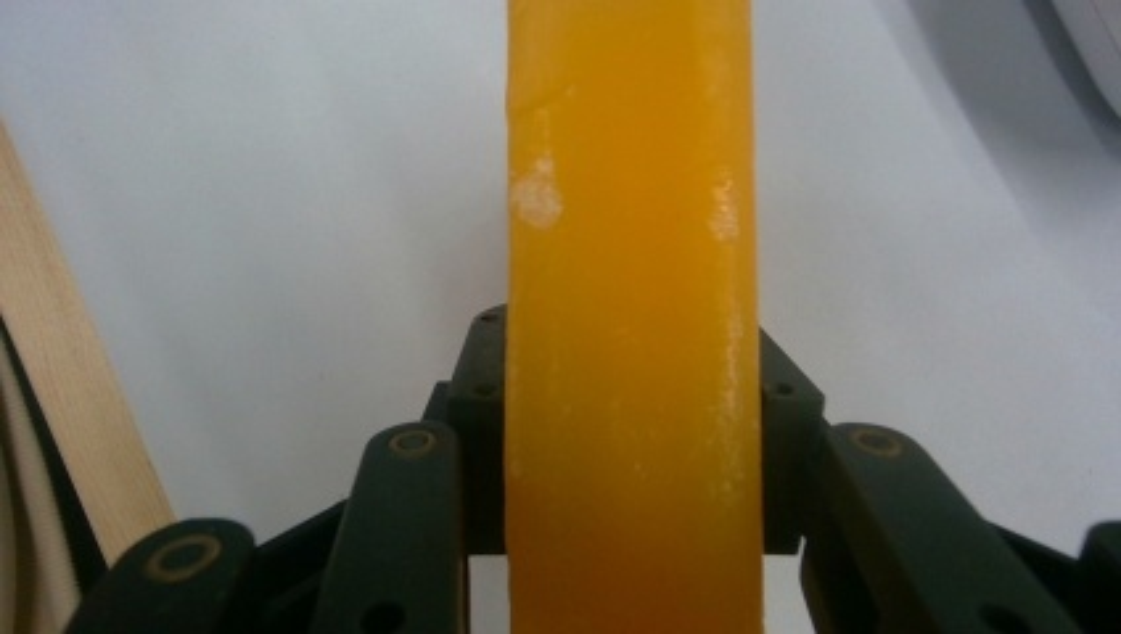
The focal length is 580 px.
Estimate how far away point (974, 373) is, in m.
0.16
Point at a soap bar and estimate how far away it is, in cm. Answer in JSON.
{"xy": [633, 336], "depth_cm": 6.9}
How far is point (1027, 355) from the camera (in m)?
0.17
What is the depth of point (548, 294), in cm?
7.0
